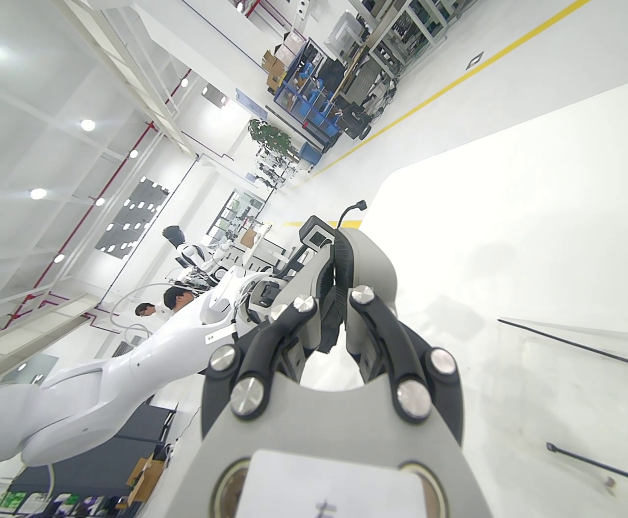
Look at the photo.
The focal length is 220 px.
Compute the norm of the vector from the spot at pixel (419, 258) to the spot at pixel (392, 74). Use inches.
approximately 163.3 inches
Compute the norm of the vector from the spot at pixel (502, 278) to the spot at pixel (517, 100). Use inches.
approximately 66.4 inches
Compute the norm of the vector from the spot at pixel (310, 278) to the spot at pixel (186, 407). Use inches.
approximately 205.7 inches
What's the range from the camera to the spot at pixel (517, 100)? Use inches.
approximately 52.3 inches
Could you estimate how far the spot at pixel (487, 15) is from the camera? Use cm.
approximately 218.1 centimeters
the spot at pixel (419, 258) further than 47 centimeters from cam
no
